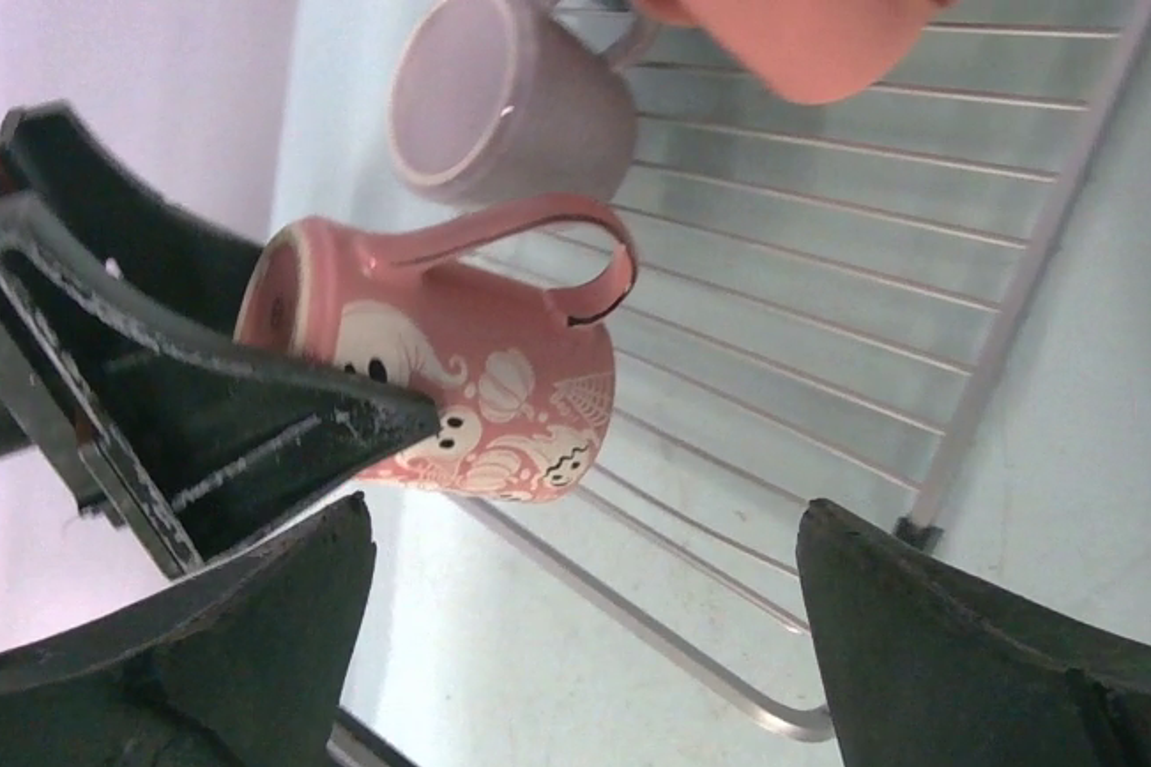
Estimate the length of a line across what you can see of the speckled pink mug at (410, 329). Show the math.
True span ≈ 13.1 cm
Edge pixels: (242, 307), (612, 357)
Span in the image = √((612 − 242)² + (357 − 307)²) = 373 px
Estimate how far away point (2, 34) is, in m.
0.614
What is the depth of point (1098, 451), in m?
0.284
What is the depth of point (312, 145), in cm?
68.3
